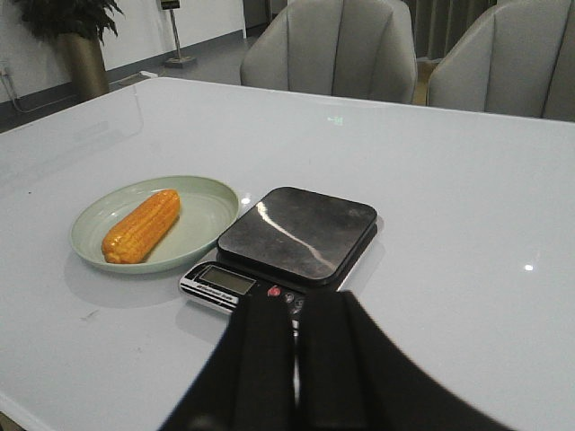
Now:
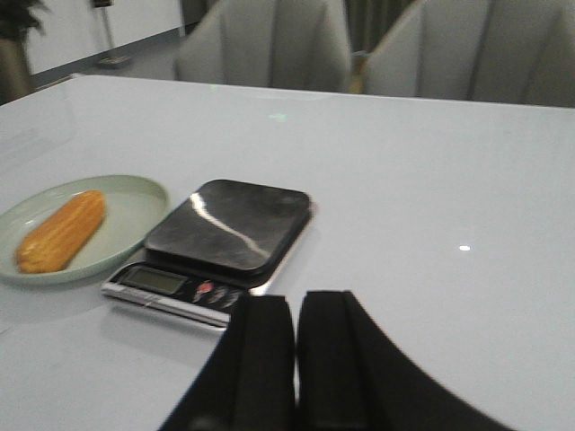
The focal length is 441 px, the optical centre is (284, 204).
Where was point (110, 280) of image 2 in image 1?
[186, 276]
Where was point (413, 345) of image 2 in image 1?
[475, 365]
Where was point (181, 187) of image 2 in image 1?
[247, 189]
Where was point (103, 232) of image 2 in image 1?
[178, 230]
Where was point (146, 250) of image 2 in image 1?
[218, 251]
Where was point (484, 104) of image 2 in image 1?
[557, 122]
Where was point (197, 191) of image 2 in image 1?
[265, 197]
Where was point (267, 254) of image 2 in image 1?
[333, 265]
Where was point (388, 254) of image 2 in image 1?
[451, 272]
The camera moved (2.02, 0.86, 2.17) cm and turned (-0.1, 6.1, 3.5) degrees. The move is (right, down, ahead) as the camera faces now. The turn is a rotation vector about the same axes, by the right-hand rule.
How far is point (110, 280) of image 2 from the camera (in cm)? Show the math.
Match in image 1: (186, 276)
Lens distortion: small
With the camera's turn undone = (186, 276) rotated by (0.1, -6.1, -3.5) degrees = (140, 285)
Parallax in x = 140 − 110 = 30 px
Pixels from centre = 140 − 284 = -144 px
Depth = (focal length × move right − pixels from centre × move ahead) / parallax = (441 × 2.02 − (-144) × 2.17) / 30 = (890.82 − (-312.48)) / 30 = 1203.3 / 30 = 40.1 cm
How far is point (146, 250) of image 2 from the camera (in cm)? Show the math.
Match in image 1: (218, 251)
Lens distortion: small
With the camera's turn undone = (218, 251) rotated by (0.1, -6.1, -3.5) degrees = (172, 257)
Parallax in x = 172 − 146 = 26 px
Pixels from centre = 172 − 284 = -112 px
Depth = (focal length × move right − pixels from centre × move ahead) / parallax = (441 × 2.02 − (-112) × 2.17) / 26 = (890.82 − (-243.04)) / 26 = 1133.86 / 26 = 43.6 cm
